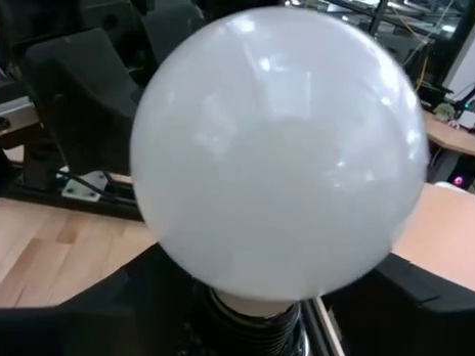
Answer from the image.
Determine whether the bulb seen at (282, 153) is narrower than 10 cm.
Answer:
yes
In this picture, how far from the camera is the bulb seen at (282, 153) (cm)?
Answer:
6.0 cm
